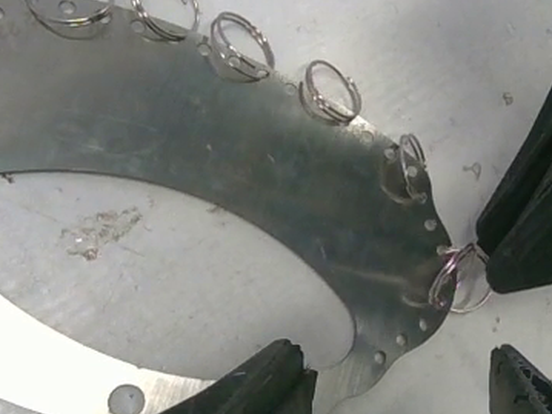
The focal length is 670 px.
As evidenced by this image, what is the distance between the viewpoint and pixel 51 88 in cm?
20.7

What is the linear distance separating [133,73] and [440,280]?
0.116 m

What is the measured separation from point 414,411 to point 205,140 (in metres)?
0.107

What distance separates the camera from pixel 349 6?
0.247 meters

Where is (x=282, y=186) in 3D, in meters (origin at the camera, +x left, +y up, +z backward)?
(-0.003, 0.006, -0.217)

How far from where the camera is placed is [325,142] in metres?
0.226

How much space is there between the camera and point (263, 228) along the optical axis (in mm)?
212

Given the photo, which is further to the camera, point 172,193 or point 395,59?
point 395,59

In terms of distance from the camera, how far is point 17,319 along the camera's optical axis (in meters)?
0.185

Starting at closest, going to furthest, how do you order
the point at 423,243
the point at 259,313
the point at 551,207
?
the point at 551,207 → the point at 259,313 → the point at 423,243

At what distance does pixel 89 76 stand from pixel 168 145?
29 mm

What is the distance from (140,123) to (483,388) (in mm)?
138

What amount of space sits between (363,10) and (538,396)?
7.16 inches

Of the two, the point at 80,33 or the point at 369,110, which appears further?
the point at 369,110

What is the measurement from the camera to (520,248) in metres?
0.183

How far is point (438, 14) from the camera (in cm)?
25.9

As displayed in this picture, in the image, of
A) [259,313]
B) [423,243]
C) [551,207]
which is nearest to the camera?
[551,207]

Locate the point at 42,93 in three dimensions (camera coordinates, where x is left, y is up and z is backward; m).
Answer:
(0.063, 0.031, -0.206)

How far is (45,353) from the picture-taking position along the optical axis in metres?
0.184

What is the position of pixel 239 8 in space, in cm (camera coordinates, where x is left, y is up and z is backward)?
(1.0, 6.4, -23.3)

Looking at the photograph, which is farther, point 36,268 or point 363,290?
point 363,290

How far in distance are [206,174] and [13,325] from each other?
6.7 cm

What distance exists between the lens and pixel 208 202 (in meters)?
0.209
